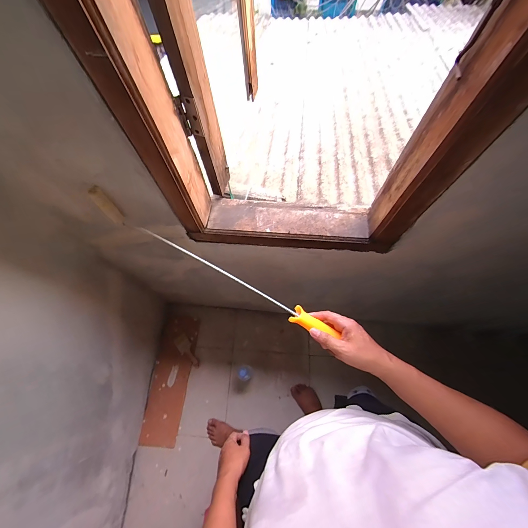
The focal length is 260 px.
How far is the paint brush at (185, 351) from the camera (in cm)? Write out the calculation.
Edge pixels: (178, 335), (197, 367)
True span across the view ≈ 19.3 cm
Span in the image = √((197 - 178)² + (367 - 335)²) = 37 px
Depth = focal length · true span / span in the image = 260 · 19.3 / 37 = 135.6 cm
